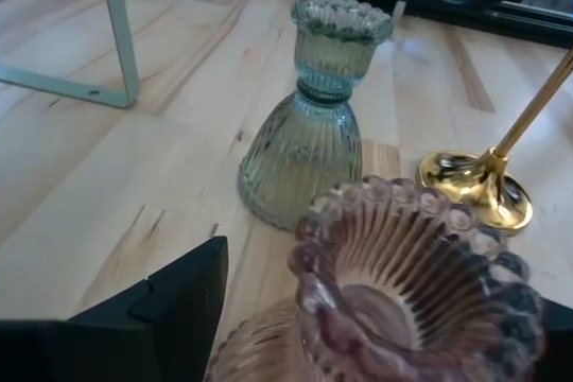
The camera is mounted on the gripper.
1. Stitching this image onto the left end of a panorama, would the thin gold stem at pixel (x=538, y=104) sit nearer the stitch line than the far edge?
yes
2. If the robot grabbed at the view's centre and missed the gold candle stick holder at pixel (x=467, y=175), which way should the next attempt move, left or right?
right
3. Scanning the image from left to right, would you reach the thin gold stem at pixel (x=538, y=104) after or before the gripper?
after
